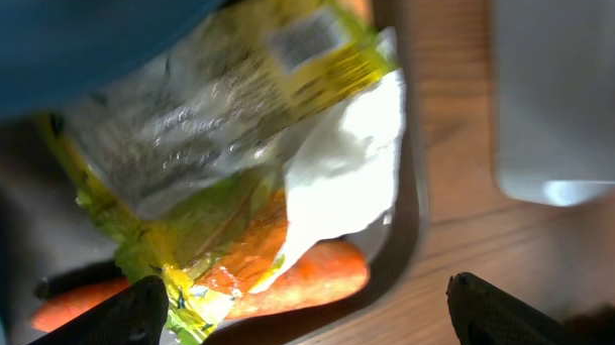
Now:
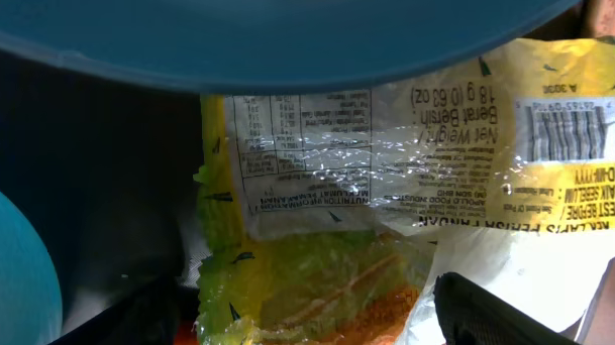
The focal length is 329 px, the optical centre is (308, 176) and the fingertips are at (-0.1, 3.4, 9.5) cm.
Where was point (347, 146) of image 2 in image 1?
[178, 123]
